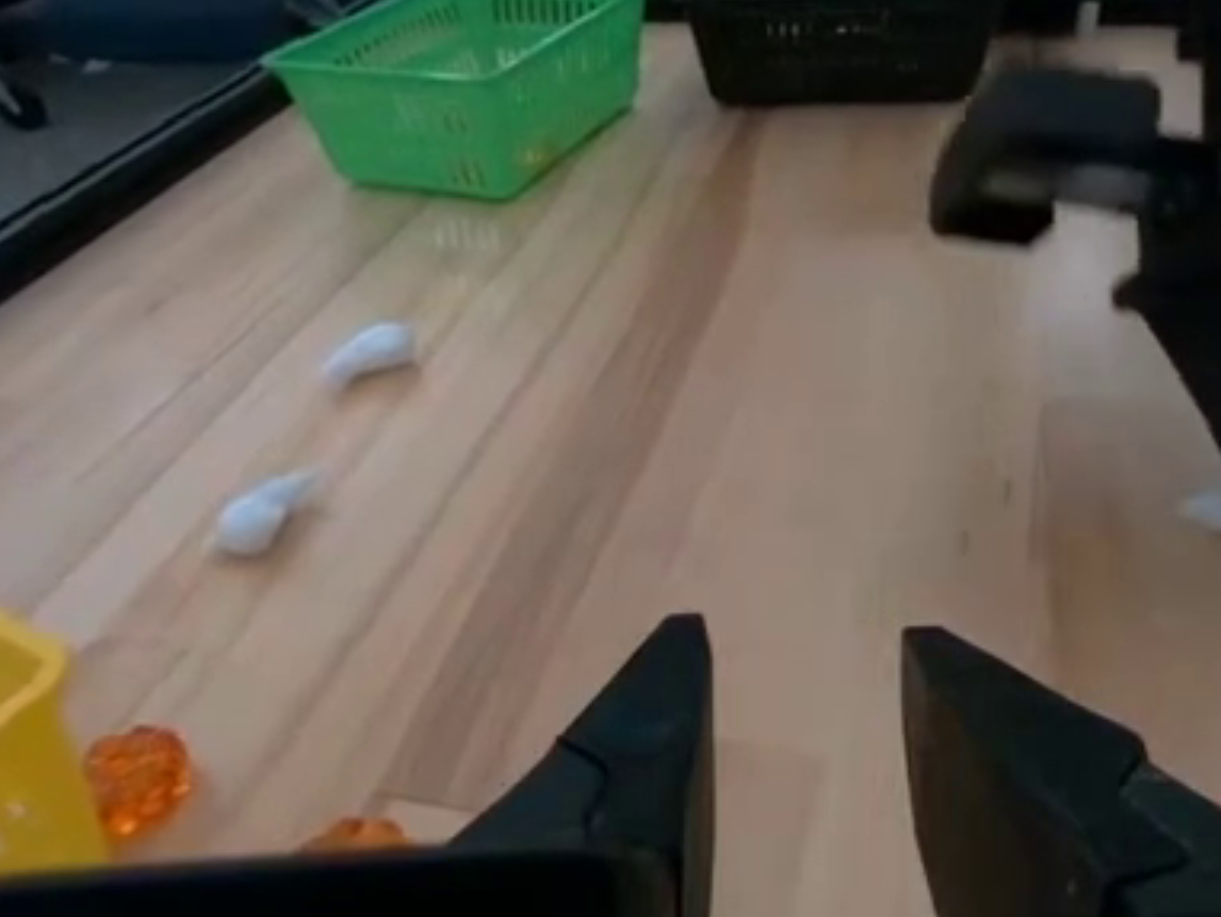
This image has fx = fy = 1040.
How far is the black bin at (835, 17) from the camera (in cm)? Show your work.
Real size ~ 13.9 cm
Edges: (692, 22), (996, 16)
Apparent size = sqrt((996 - 692)**2 + (22 - 16)**2) = 304 px
Distance = focal length * real size / apparent size = 1040 * 13.9 / 304 = 47.6 cm
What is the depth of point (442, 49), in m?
0.506
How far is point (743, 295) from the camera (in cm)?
36.9
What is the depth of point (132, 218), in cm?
44.6
